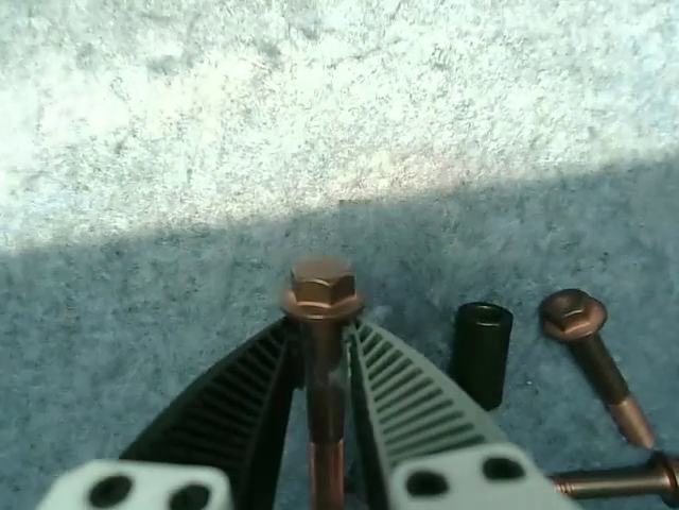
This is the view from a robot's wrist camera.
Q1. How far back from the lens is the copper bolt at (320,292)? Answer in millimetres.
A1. ~110 millimetres

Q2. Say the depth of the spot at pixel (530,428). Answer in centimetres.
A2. ~17.9 centimetres

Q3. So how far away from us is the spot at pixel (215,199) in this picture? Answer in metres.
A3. ~0.159 metres

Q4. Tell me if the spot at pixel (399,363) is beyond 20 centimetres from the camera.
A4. No

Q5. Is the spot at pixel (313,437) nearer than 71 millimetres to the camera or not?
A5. No

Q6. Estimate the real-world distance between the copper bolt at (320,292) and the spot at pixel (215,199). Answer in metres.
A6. ~0.067 metres

